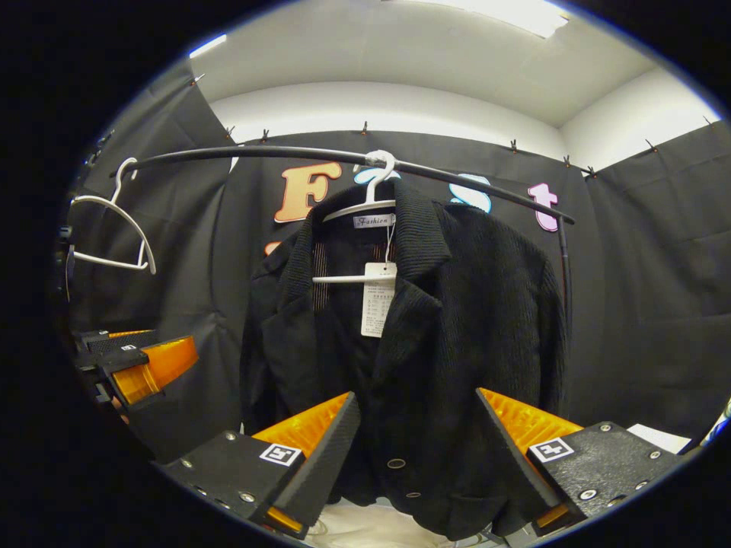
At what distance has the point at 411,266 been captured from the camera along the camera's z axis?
0.704 feet

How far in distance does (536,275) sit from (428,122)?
5.428 ft

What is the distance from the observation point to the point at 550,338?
6.57 inches

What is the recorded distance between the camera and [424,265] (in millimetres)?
214

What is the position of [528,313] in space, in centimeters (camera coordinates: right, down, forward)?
(14.2, 4.1, 17.9)

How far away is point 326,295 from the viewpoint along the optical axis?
1.089 ft

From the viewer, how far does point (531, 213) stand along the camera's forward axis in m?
0.874

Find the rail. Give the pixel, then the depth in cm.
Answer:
[265,152], 29.0 cm

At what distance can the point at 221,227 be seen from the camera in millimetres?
954

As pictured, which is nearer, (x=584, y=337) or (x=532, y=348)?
(x=532, y=348)

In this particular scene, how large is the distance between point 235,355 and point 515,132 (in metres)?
2.343

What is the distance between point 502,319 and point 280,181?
44.06 inches

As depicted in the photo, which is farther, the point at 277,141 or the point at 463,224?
the point at 277,141

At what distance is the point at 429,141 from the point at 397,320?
3.592 ft

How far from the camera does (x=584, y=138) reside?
99.8 centimetres

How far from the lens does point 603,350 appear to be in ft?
2.280

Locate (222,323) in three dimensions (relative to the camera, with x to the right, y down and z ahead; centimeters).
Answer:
(-63.1, 22.9, 91.2)
